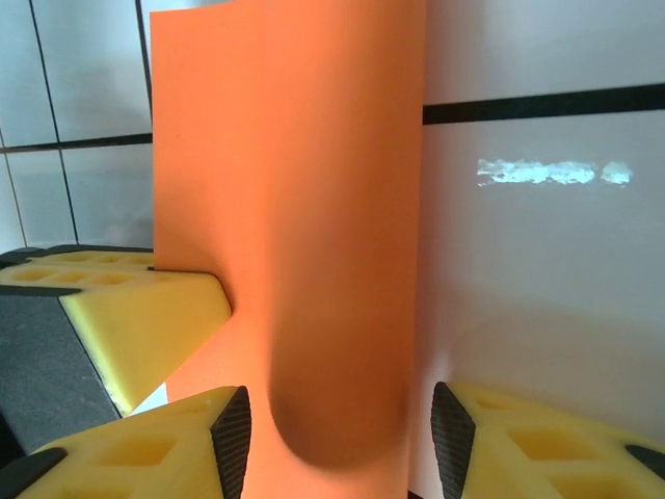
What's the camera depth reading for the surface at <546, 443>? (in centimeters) The depth is 7.0 cm.
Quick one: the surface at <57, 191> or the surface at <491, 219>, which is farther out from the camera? My answer is the surface at <57, 191>.
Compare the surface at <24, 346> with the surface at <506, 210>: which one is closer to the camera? That would be the surface at <506, 210>.
